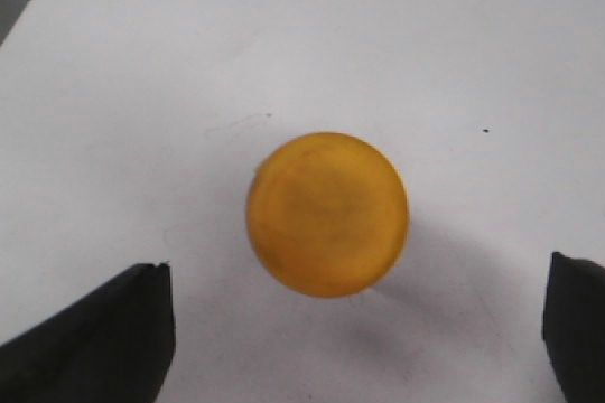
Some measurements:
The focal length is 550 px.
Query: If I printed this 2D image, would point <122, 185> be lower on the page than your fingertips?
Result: No.
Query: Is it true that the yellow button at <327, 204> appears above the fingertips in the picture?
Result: Yes.
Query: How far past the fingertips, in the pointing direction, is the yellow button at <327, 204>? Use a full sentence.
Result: The approach-axis offset between the TCP and the yellow button at <327, 204> is 19 millimetres.
